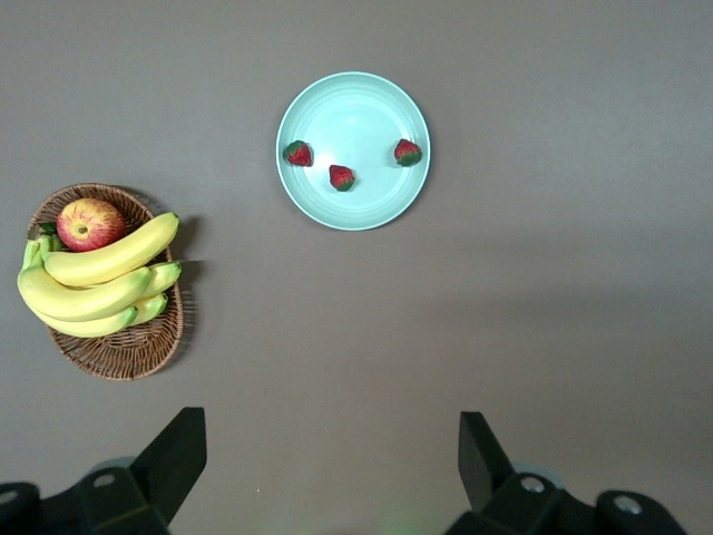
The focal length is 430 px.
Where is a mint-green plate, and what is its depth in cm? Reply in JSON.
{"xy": [352, 116], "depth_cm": 56.5}
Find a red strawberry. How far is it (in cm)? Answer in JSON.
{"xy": [340, 175], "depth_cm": 55.4}
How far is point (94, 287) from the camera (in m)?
0.54
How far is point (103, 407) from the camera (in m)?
0.66
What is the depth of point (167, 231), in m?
0.55
